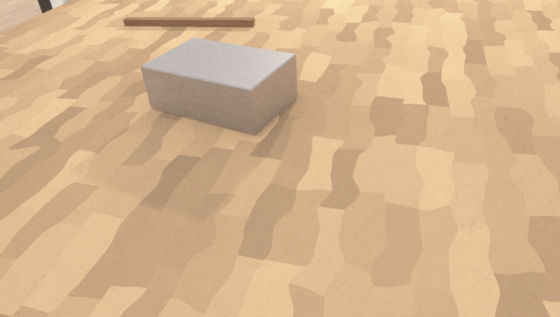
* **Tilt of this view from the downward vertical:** 54 deg
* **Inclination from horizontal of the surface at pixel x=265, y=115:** 90 deg
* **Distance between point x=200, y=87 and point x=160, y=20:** 215 mm
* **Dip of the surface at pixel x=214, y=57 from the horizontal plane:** 0 deg
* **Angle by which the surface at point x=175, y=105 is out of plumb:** 0 deg
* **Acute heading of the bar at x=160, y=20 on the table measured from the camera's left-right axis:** 11 deg
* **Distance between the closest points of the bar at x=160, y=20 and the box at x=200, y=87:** 114 mm
